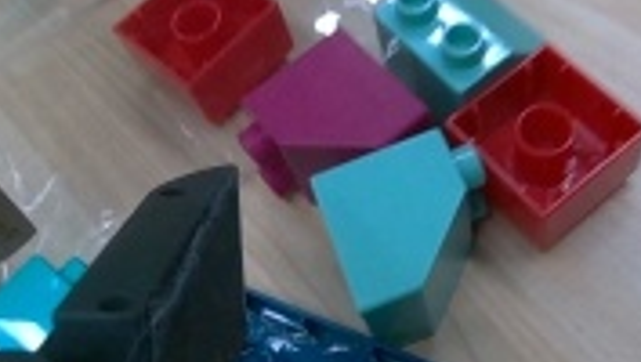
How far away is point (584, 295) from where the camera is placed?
17.1 centimetres

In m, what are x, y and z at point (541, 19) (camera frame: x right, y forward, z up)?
(0.059, 0.205, 0.043)

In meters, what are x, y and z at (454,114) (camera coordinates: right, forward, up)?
(0.029, 0.169, 0.015)

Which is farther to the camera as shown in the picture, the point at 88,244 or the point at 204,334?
the point at 88,244

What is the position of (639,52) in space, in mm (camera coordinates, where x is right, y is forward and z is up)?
(82, 195, 33)

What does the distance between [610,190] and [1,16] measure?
18.5 cm

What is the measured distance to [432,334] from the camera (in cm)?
17.4

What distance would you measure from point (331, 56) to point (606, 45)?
0.247 ft

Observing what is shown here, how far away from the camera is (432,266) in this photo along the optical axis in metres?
0.149

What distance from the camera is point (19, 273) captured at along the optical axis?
0.167m

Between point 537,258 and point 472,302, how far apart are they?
18mm

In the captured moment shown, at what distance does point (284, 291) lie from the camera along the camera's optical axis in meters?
0.187

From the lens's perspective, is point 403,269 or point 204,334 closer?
point 204,334

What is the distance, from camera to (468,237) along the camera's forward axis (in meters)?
0.173

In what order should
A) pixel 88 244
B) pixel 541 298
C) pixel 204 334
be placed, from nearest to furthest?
1. pixel 204 334
2. pixel 541 298
3. pixel 88 244

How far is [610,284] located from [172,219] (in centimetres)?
11.6

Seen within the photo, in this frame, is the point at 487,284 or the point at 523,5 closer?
the point at 487,284

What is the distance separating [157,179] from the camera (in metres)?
0.209

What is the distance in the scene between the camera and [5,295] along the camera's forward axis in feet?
0.542

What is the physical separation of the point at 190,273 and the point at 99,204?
0.441ft

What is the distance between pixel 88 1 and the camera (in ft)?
0.793

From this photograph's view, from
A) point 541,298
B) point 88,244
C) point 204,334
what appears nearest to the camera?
point 204,334
